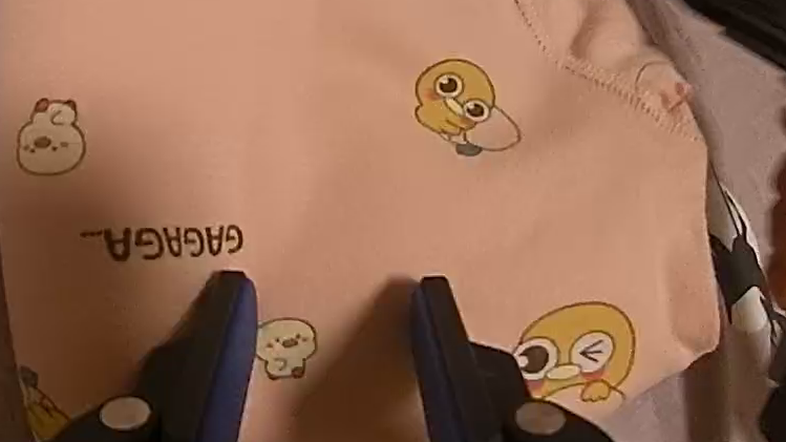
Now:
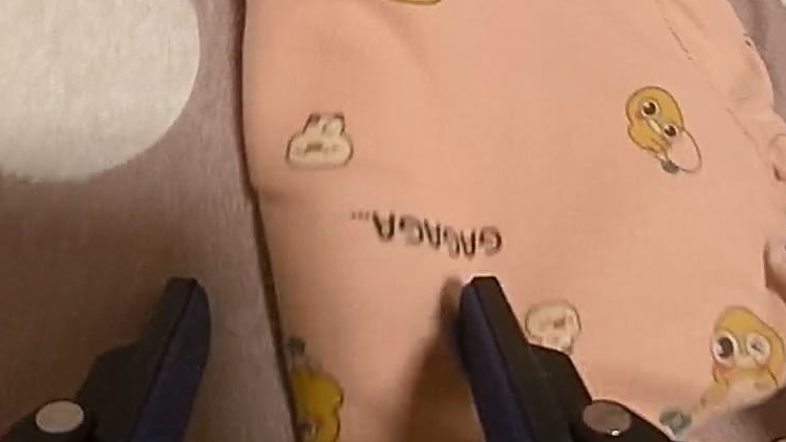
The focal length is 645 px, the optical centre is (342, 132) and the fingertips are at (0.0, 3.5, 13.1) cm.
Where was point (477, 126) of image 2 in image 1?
[220, 102]
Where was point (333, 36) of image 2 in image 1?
[65, 8]
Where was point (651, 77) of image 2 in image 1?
[456, 47]
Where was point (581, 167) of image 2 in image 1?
[351, 155]
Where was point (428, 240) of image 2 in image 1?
[163, 243]
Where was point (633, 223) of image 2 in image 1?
[414, 217]
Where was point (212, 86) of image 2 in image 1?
out of view
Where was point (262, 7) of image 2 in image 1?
out of view
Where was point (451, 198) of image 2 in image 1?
[189, 193]
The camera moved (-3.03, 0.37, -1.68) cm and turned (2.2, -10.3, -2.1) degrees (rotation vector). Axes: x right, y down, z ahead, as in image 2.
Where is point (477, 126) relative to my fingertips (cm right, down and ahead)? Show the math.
Match in image 1: (220, 102)
Lens distortion: small
Without the rotation = (220, 102) rotated by (-2.2, 10.3, 2.1) degrees = (338, 125)
Parallax in x = 338 − 477 = -139 px
Pixels from centre = 338 − 342 = -4 px
Depth = (focal length × move right − pixels from centre × move ahead) / parallax = (645 × (-3.03) − (-4) × (-1.68)) / (-139) = (-1954.35 − 6.72) / (-139) = -1961.07 / (-139) = 14.1 cm
Right of the camera = (x − centre x) × depth / focal length = (477 − 342) × 14.1 / 645 = 3.0 cm
Down from the camera = (y − centre y) × depth / focal length = (126 − 132) × 14.1 / 645 = -0.1 cm
From the fingertips = (right, down, depth) − fingertips = (3.0, -0.1, 14.1) − (0.0, 3.5, 13.1) = (3.0, -3.6, 1.0) cm
If I closed now, would that point be between the fingertips? no
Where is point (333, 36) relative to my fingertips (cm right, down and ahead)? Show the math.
Match in image 1: (65, 8)
Lens distortion: too large to triangulate
Depth by eye ≈ 13.6 cm
Right of the camera = (x − centre x) × depth / focal length = (333 − 342) × 13.6 / 645 = -0.2 cm
Down from the camera = (y − centre y) × depth / focal length = (36 − 132) × 13.6 / 645 = -2.0 cm
From the fingertips = (right, down, depth) − fingertips = (-0.2, -2.0, 13.6) − (0.0, 3.5, 13.1) = (-0.2, -5.5, 0.5) cm
If I closed now, would that point be between the fingertips? no
